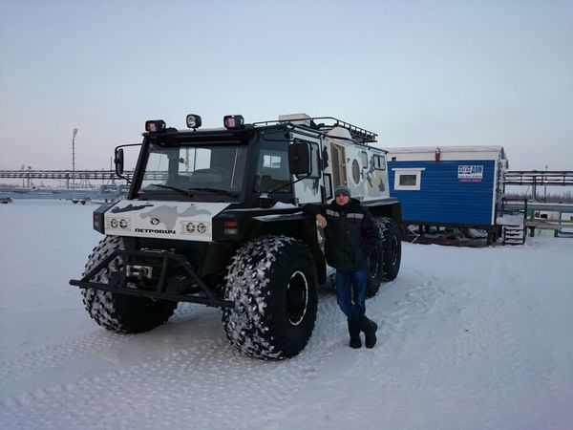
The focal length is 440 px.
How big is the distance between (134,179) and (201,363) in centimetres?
230

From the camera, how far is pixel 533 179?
2697 cm

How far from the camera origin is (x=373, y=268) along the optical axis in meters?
7.29

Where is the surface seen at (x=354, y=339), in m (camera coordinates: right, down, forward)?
(0.74, 1.35, 4.77)

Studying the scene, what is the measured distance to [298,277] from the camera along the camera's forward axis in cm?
471

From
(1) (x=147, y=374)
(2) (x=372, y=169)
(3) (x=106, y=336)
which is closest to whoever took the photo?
(1) (x=147, y=374)

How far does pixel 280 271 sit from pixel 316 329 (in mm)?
1485

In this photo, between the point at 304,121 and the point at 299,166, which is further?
the point at 304,121

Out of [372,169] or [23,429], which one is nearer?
[23,429]

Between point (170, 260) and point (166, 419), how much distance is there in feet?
5.06

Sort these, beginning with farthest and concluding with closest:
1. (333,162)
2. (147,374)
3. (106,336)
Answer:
(333,162), (106,336), (147,374)

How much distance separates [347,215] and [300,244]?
0.59 metres

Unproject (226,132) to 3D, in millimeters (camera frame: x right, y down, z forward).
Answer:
(-649, -899, 4785)

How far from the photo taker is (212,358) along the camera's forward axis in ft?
14.5

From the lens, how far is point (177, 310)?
618 cm

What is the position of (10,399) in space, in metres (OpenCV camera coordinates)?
(-2.19, 1.47, 3.50)

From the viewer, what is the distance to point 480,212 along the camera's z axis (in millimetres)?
14289

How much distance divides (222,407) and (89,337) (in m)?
2.26

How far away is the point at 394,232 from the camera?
27.0 ft

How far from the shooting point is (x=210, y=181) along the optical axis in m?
4.79

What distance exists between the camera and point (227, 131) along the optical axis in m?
4.77

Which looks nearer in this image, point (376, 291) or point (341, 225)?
point (341, 225)

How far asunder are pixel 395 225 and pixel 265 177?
14.2ft
